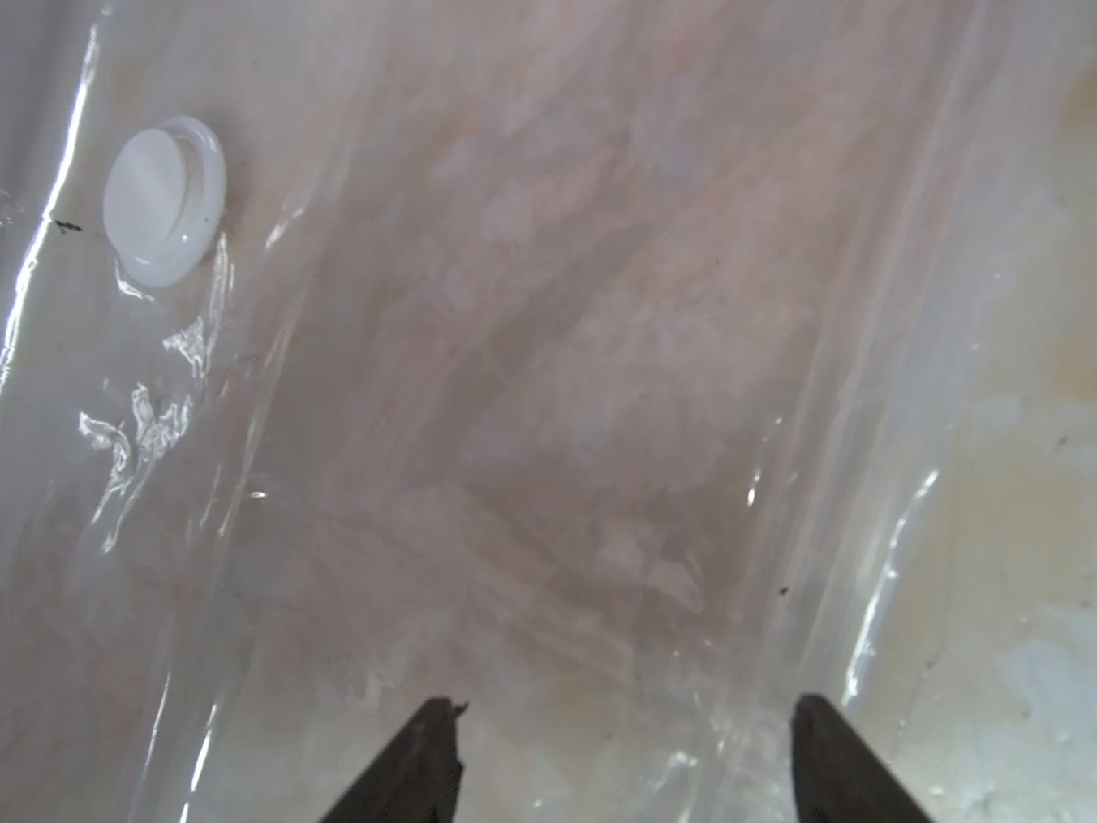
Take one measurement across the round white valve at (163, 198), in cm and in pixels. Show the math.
Real span ~ 5.9 cm
Opposite edges: (146, 285), (180, 117)
Span in the image = sqrt((180 - 146)**2 + (285 - 117)**2) = 171 px
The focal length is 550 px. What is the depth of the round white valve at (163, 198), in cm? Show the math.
Distance = focal length * real span / span in the image = 550 * 5.9 / 171 = 19.0 cm
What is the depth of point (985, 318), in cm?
12.0
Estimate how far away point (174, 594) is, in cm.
18.7
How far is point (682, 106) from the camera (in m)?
0.142
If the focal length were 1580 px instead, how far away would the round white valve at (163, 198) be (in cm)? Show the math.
Distance = focal length * real span / span in the image = 1580 * 5.9 / 171 = 54.5 cm
